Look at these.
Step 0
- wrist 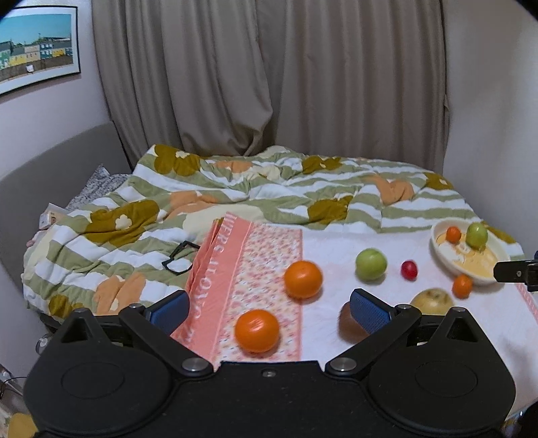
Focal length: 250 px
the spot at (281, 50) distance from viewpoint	113 centimetres
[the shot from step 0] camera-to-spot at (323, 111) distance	135 centimetres
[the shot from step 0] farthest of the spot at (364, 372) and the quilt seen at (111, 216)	the quilt seen at (111, 216)
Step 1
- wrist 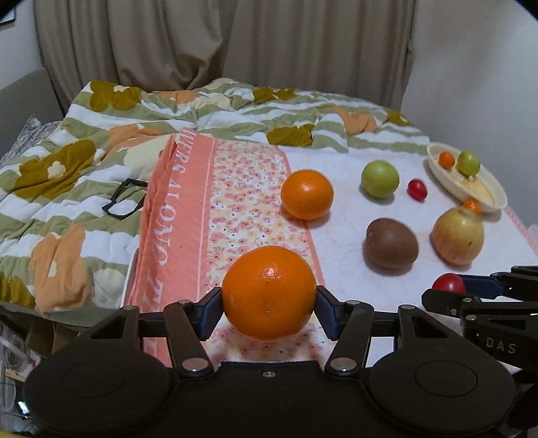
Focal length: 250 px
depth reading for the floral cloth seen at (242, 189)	31 centimetres
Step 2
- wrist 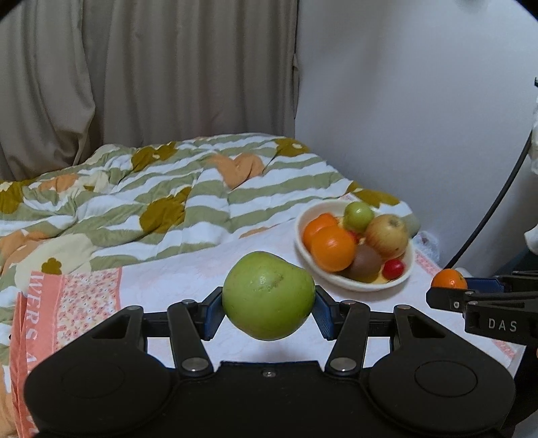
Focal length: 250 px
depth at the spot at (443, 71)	55 centimetres
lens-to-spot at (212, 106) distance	125 centimetres
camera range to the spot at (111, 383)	5 centimetres
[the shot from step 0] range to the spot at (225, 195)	101 centimetres
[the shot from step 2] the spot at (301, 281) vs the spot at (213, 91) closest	the spot at (301, 281)
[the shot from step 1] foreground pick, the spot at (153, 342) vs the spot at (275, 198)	the spot at (153, 342)
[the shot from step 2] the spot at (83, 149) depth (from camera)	94 centimetres
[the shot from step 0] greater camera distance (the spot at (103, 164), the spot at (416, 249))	the spot at (103, 164)
